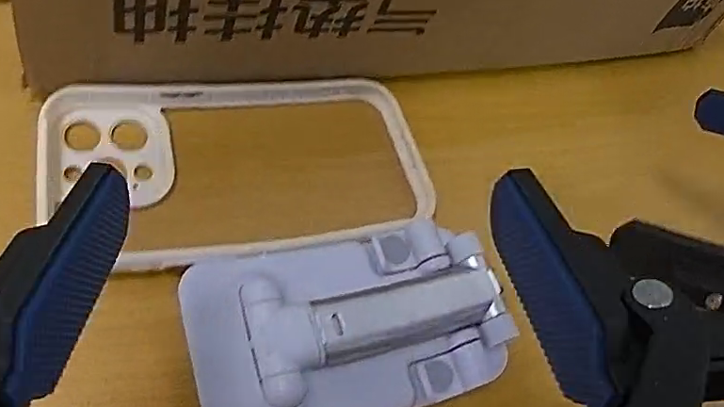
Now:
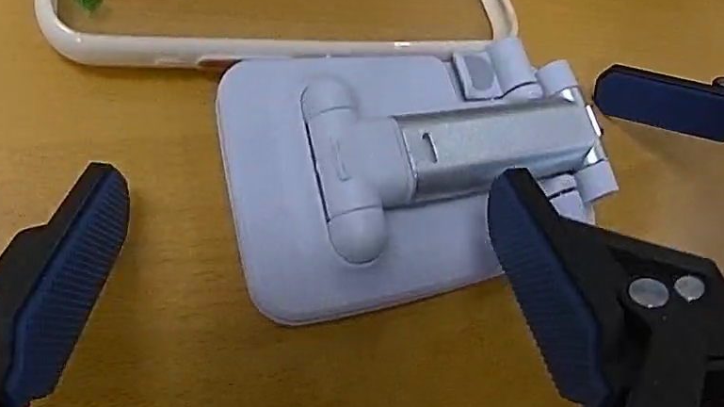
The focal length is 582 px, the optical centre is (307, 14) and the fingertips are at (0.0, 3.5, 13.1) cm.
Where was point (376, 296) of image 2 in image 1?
out of view
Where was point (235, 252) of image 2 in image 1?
[196, 402]
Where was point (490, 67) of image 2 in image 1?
[405, 243]
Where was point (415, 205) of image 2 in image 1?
[329, 366]
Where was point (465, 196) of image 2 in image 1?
[374, 355]
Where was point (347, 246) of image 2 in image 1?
[275, 399]
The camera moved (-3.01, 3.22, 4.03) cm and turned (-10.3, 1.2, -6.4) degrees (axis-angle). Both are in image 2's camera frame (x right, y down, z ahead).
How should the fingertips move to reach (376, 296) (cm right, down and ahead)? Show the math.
In image 1: out of view, so can't triangulate
Estimated depth ≈ 11.7 cm
Right of the camera ≈ 1.5 cm
Down from the camera ≈ 6.2 cm
From the fingertips = (right, down, depth) - fingertips = (1.5, 6.2, 11.7) - (0.0, 3.5, 13.1) = (1.5, 2.7, -1.4) cm
Between the fingers? no
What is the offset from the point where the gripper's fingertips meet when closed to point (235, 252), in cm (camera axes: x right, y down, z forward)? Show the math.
In image 1: (196, 402)
Lens distortion: too large to triangulate
Estimated depth ≈ 12.4 cm
Right of the camera ≈ -1.6 cm
Down from the camera ≈ 5.4 cm
From the fingertips = (right, down, depth) - fingertips = (-1.6, 5.4, 12.4) - (0.0, 3.5, 13.1) = (-1.6, 1.9, -0.7) cm
Between the fingers? maybe
